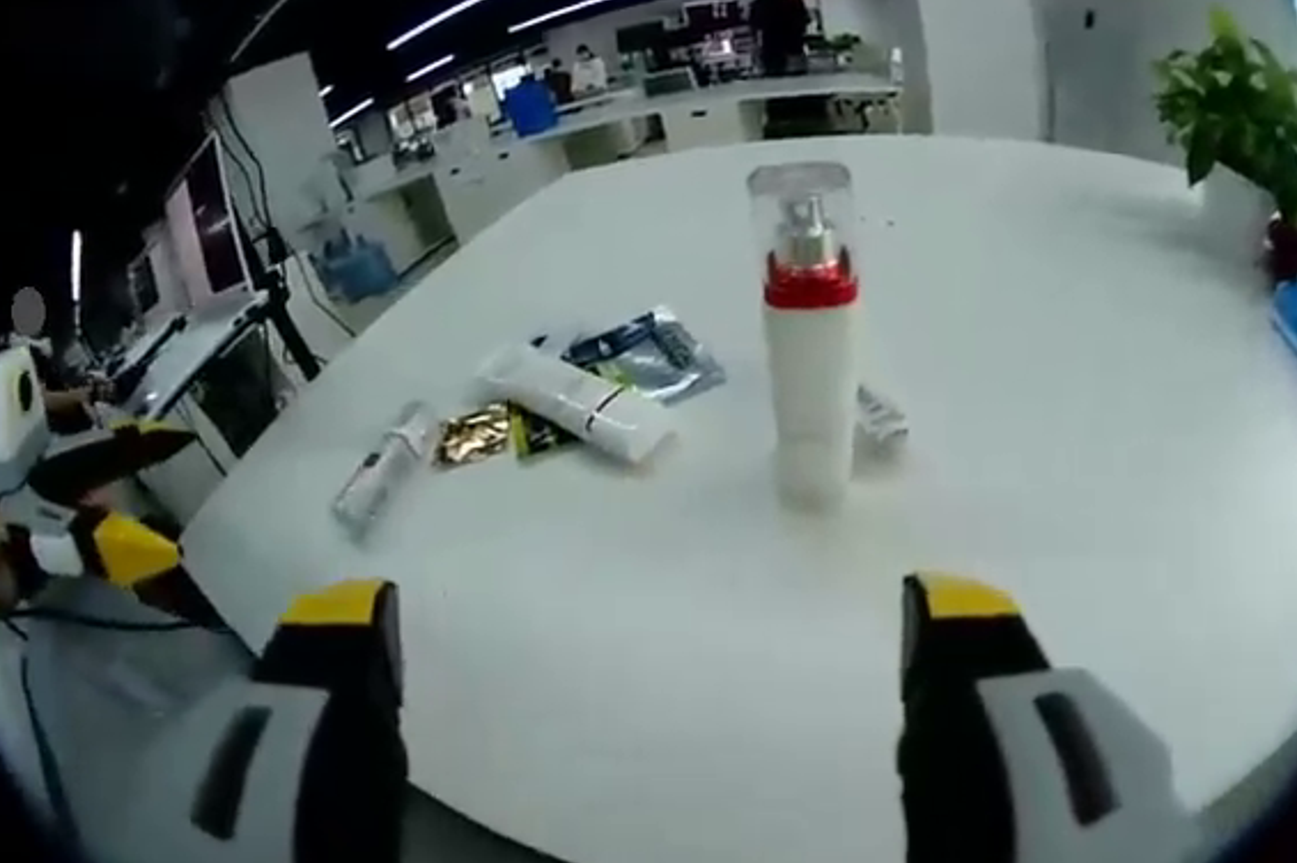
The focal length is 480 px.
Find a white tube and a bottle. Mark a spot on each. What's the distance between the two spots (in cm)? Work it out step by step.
White tube: pixel (604, 414), depth ~ 29.8 cm
Bottle: pixel (800, 200), depth ~ 15.9 cm
Gap across the image ~ 12.0 cm
Depth gap = 29.8 - 15.9 = 13.9 cm
Distance = sqrt(gap across the image**2 + depth gap**2) = sqrt(12.0**2 + 13.9**2) = 18.4 cm
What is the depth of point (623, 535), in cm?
25.4
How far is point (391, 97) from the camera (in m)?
4.481
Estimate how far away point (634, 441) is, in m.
0.289
